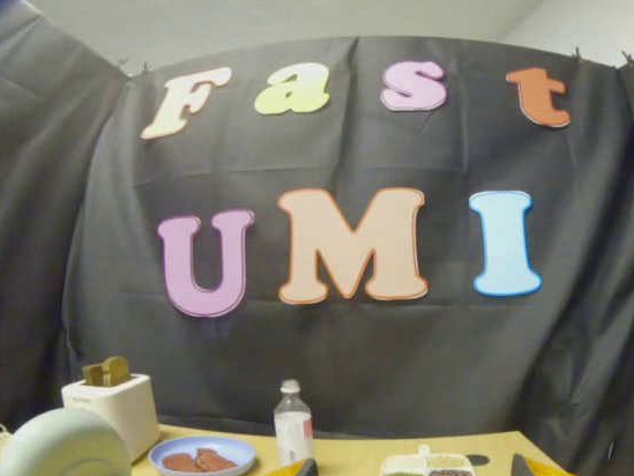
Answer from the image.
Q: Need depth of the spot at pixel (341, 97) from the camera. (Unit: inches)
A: About 42.6 in from the camera.
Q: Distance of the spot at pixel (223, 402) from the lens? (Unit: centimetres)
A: It's 91.0 cm away.
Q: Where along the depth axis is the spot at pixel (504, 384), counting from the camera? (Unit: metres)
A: Roughly 0.714 m from the viewpoint.
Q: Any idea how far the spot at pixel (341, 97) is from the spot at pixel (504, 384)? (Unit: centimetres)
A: I get 100.9 cm.
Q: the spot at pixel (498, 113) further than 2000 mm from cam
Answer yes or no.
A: No
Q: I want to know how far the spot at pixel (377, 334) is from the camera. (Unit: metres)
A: 0.857 m or so.
